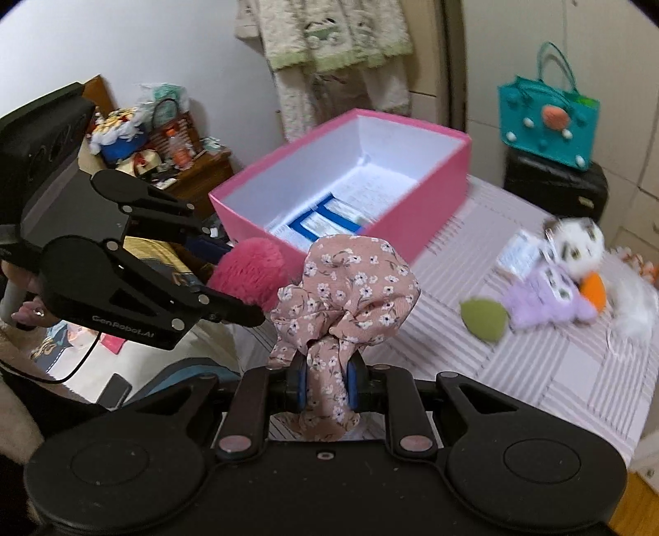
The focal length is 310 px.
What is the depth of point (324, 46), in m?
0.772
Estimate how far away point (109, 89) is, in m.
0.864
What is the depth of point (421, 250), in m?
0.366
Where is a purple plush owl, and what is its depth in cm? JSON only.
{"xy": [547, 296], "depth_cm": 25.8}
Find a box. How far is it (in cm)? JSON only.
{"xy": [406, 168], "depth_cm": 45.5}
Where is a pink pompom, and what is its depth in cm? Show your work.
Pixel: (250, 272)
Opposite edges: (239, 299), (271, 241)
Span in pixels = √((271 − 239)² + (299 − 241)²) = 66 px
True span ≈ 4.4 cm
Depth = focal length × true span ÷ span in pixels = 310 × 4.4 ÷ 66 = 20.7 cm
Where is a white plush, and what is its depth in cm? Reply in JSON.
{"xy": [577, 239], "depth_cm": 25.5}
